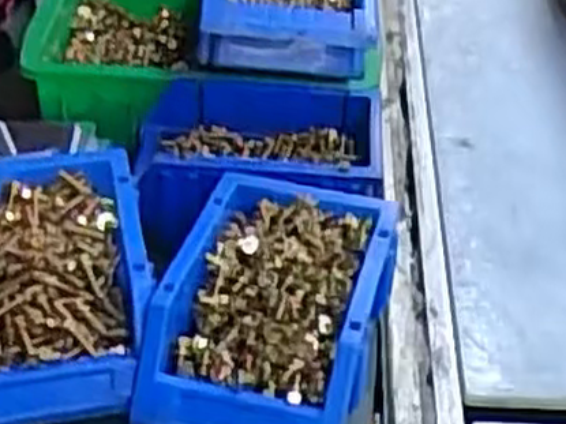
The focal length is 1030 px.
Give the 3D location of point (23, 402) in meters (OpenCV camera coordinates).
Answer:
(-0.126, 0.093, 0.521)

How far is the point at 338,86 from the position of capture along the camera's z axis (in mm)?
692

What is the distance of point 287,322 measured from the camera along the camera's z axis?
527 mm

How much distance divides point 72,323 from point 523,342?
0.882 feet

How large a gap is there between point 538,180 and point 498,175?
29 mm

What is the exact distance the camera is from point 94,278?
54.5 centimetres

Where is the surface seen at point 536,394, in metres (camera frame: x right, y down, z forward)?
(0.148, 0.106, 0.598)

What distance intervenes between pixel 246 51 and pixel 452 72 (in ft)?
0.860

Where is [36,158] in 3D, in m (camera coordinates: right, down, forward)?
(-0.141, -0.031, 0.603)

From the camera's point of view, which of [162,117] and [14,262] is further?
[162,117]

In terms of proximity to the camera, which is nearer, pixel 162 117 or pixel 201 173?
pixel 201 173

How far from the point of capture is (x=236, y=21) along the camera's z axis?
637mm

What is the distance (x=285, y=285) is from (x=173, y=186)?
0.115 metres

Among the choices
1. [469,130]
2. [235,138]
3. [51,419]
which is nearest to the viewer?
[51,419]

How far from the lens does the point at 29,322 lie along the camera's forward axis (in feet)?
1.732

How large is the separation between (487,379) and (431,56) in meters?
0.354

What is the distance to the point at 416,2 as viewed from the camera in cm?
93.1

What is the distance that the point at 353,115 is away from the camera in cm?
68.1

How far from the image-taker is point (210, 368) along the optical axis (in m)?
0.524

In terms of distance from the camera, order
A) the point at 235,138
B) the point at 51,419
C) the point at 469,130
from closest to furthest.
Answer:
1. the point at 51,419
2. the point at 235,138
3. the point at 469,130

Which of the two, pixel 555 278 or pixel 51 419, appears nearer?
pixel 51 419

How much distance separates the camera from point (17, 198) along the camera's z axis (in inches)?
22.69

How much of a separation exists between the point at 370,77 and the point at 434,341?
0.186 m
